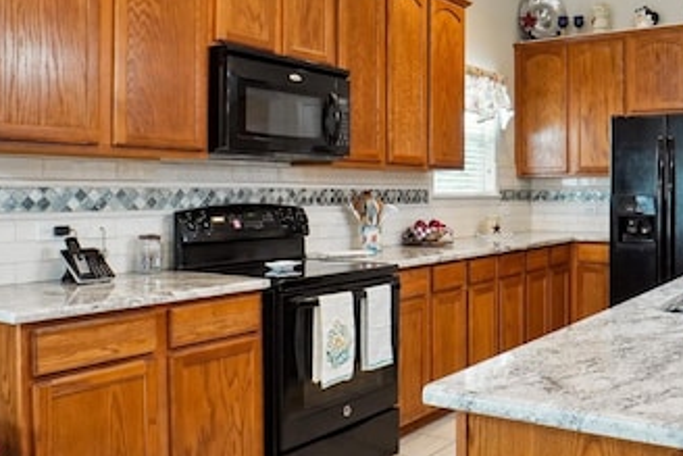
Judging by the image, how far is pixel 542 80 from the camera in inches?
210

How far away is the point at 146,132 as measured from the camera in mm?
2665

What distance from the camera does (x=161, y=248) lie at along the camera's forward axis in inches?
119

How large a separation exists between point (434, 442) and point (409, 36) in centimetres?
216

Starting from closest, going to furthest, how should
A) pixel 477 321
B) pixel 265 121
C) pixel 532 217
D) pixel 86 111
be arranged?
pixel 86 111
pixel 265 121
pixel 477 321
pixel 532 217

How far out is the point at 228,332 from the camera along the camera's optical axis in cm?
264

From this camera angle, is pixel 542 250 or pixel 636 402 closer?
pixel 636 402

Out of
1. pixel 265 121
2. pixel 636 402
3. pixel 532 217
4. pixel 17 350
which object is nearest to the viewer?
pixel 636 402

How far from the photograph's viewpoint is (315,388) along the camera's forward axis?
2885mm

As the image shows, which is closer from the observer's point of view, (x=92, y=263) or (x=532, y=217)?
(x=92, y=263)

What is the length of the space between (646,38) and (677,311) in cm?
350

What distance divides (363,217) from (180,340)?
165cm

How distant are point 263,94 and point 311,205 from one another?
2.96ft

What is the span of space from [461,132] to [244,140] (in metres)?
1.82

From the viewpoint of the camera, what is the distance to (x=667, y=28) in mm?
4657

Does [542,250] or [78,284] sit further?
[542,250]

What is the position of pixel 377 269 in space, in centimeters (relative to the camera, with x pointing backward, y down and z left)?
(-317, 18, -17)

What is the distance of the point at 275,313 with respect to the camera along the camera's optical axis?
276 centimetres

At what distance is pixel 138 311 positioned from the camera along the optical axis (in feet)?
7.75

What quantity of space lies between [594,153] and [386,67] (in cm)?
214

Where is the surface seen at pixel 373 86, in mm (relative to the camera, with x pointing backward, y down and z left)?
(-3679, -742, -176)

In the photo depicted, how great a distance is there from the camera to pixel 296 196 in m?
3.69

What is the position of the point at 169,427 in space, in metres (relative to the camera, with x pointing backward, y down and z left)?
(-2.48, 0.65, 0.55)
